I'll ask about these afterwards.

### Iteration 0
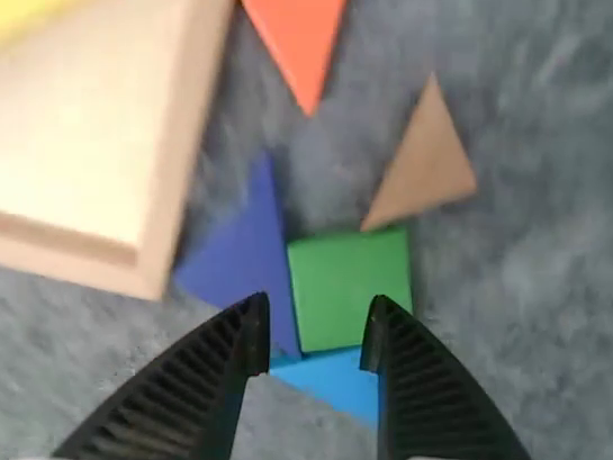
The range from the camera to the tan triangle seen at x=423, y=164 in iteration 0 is 14.3 cm.
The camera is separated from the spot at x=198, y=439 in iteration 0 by 8.1 cm.

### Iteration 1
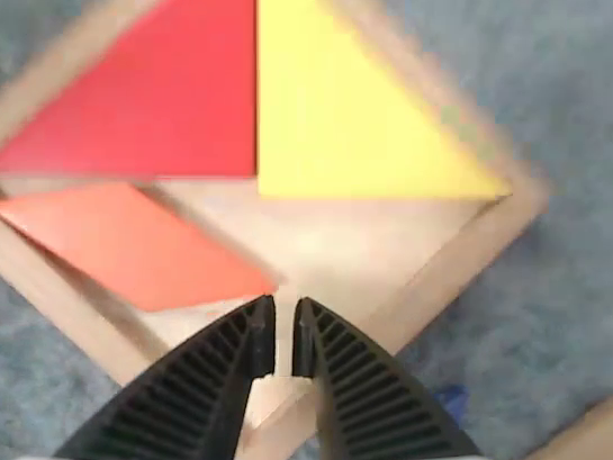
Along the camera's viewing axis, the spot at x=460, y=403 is 14.9 cm out.
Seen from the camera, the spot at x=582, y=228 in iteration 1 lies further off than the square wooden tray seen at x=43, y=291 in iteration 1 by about 2.6 cm.

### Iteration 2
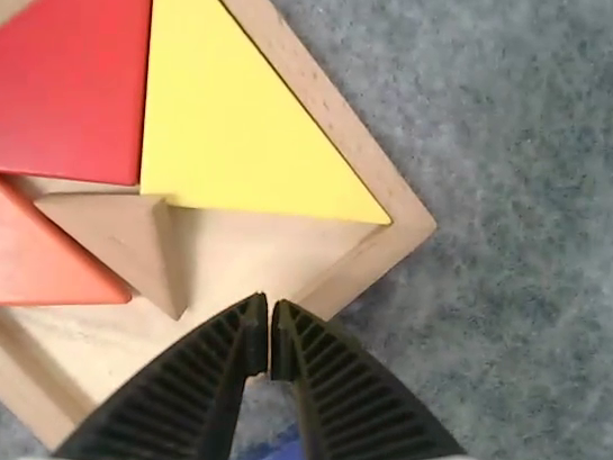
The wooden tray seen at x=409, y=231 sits 14.7 cm from the camera.

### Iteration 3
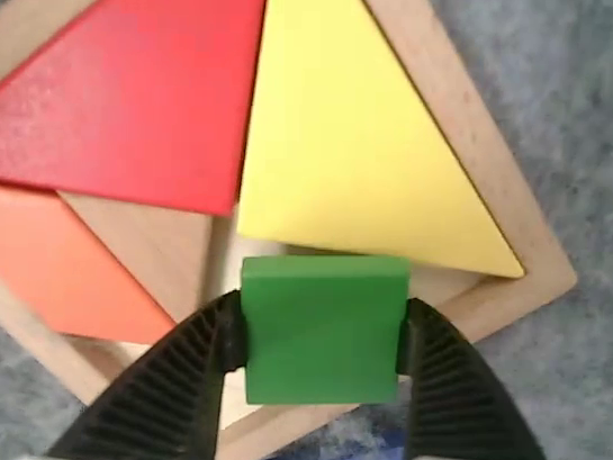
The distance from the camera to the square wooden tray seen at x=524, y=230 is 12.1 cm.
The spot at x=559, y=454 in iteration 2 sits 17.1 cm from the camera.

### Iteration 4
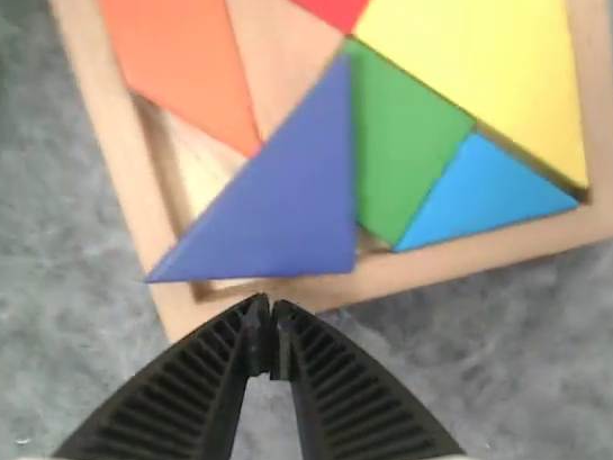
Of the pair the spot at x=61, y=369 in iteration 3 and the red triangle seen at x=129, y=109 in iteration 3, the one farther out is the spot at x=61, y=369 in iteration 3.
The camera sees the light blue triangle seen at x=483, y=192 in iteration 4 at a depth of 13.0 cm.
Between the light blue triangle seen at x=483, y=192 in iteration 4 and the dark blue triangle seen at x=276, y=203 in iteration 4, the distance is 5.2 cm.
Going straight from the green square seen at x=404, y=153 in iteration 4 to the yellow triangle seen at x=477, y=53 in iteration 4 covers 2.8 cm.
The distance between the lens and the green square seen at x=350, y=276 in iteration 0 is 15.4 cm.
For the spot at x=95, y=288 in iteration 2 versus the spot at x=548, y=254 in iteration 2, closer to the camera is the spot at x=95, y=288 in iteration 2.
